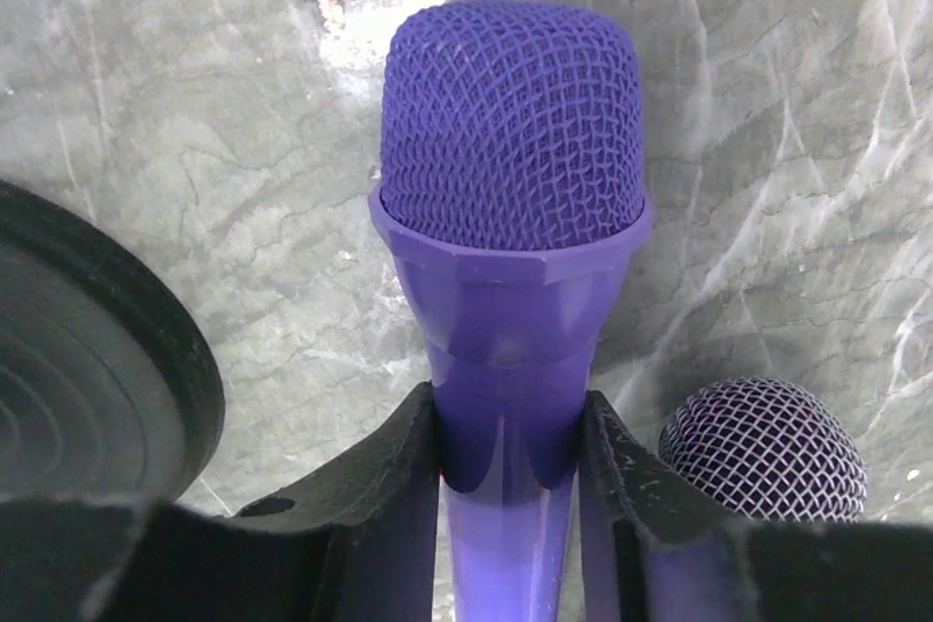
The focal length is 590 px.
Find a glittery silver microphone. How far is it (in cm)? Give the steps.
Position in the image: (754, 440)
Endpoints: (659, 447), (857, 451)
Size in pixels = sqrt((857 - 659)^2 + (451 - 447)^2) = 198 px
Physical size ≈ 4.5 cm
Depth = focal length * physical size / size in pixels = 590 * 4.5 / 198 = 13.4 cm
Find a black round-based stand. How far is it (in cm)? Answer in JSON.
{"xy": [94, 376], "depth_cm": 13.8}
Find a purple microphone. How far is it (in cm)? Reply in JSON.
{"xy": [509, 207], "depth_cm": 8.6}
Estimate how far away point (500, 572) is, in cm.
14.9
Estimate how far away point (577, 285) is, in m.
0.09
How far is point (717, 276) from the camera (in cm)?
14.5
